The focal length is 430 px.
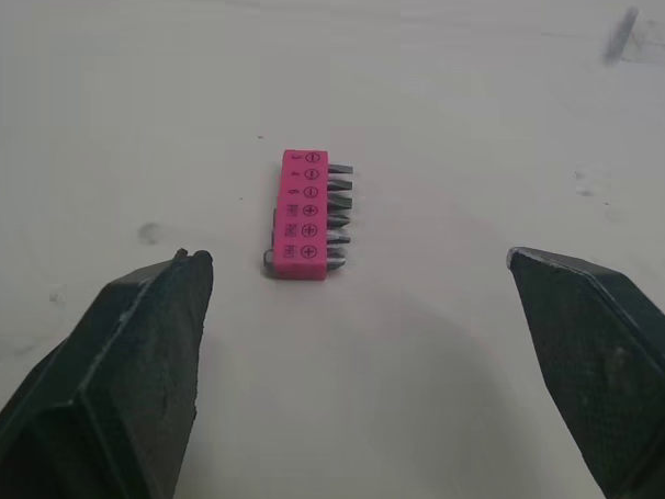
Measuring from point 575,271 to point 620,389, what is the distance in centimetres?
2.0

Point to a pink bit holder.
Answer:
[303, 217]

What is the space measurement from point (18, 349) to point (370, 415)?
0.097 meters

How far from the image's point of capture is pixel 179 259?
85 millimetres

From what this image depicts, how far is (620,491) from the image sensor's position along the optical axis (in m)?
0.063

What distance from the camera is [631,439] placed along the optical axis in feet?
0.198

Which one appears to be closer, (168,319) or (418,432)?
(168,319)

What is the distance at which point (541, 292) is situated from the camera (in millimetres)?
84

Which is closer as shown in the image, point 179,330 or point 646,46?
point 179,330

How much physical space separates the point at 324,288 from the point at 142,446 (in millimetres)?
81

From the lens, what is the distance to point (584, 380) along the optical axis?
0.230ft

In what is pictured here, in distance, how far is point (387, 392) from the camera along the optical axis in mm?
113

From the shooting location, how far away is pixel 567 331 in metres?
0.075

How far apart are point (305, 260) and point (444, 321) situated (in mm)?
45

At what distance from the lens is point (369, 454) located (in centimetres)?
10.1

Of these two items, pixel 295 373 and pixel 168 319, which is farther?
pixel 295 373

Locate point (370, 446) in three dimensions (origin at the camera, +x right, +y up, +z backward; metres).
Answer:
(0.009, -0.047, -0.103)

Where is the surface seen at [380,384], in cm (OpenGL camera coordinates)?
(1.3, -3.6, -11.5)
